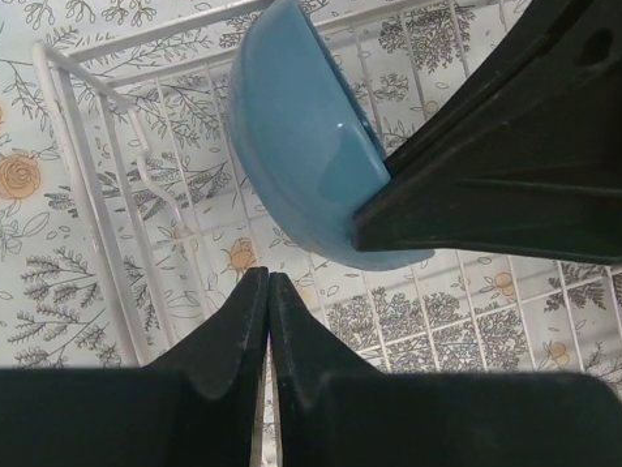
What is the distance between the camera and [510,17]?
315 mm

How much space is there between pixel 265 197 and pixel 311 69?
0.044 m

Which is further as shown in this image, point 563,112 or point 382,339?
point 382,339

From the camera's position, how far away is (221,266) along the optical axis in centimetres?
31.1

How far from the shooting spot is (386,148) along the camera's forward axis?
0.315 meters

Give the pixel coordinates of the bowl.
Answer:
(296, 151)

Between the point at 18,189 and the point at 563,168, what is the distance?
0.284 m

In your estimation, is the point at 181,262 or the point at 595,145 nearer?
the point at 595,145

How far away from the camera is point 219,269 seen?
31.1cm

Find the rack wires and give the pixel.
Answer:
(76, 163)

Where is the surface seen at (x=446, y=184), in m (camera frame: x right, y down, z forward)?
(0.039, -0.014, 0.150)

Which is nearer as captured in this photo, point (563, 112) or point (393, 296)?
point (563, 112)

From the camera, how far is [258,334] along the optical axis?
9.7cm

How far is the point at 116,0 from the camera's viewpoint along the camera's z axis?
0.286m

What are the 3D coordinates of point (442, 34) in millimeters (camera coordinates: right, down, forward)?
(79, -120, 311)

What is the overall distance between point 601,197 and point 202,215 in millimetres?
214

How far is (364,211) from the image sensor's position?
0.512ft

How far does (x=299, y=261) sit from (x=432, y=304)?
8.9 cm

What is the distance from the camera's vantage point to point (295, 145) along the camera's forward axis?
0.508 feet
